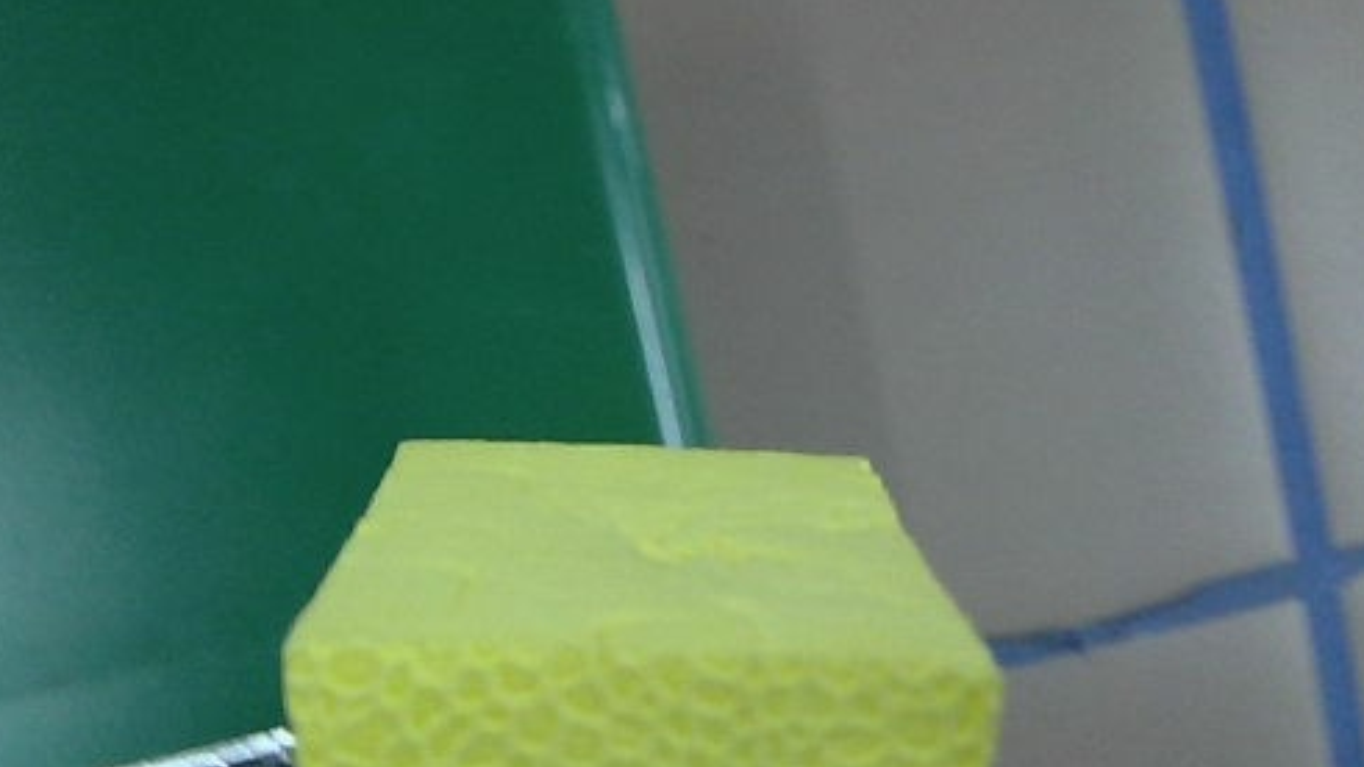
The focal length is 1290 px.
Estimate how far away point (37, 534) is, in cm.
23.7
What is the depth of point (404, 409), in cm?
23.6
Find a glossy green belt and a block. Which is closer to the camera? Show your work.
Glossy green belt: at (98, 396), depth ≈ 23.6 cm
Block: at (643, 687), depth ≈ 11.3 cm
Compare the depths: 11.3 < 23.6
Closer to the camera: block
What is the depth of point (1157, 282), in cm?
30.8
